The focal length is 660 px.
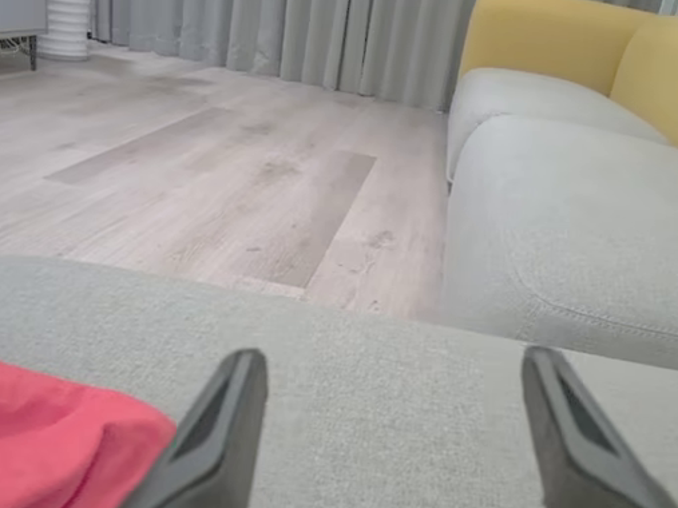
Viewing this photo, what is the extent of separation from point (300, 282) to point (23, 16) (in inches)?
75.67

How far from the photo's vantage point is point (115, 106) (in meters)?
2.458

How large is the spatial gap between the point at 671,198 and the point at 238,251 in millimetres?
853

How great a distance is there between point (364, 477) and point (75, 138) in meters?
1.941

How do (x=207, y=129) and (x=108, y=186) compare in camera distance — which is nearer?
(x=108, y=186)

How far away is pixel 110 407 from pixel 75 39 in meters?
3.172

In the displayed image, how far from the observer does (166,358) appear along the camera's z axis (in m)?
0.336

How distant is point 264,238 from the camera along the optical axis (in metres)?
1.513

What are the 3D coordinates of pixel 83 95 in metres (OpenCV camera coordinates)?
(-0.928, -0.574, 2.527)

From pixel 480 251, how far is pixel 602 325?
0.227m

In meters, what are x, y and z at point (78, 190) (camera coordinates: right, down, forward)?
(-0.610, -0.146, 1.609)

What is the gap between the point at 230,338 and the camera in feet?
1.209

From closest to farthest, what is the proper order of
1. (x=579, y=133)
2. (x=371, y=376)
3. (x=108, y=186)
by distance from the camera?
(x=371, y=376) < (x=579, y=133) < (x=108, y=186)

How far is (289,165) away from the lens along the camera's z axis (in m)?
2.103

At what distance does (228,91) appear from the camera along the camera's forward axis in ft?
10.065

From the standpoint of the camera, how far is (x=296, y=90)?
11.060 ft

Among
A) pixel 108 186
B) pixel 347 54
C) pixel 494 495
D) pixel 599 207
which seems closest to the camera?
pixel 494 495

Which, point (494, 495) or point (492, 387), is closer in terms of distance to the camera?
point (494, 495)

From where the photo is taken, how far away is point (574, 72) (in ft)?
8.574

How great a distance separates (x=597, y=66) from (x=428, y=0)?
1.140 m

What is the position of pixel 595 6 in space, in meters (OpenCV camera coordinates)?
(1.018, -0.981, 2.603)

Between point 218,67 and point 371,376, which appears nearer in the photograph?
point 371,376

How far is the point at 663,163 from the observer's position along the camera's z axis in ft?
4.028
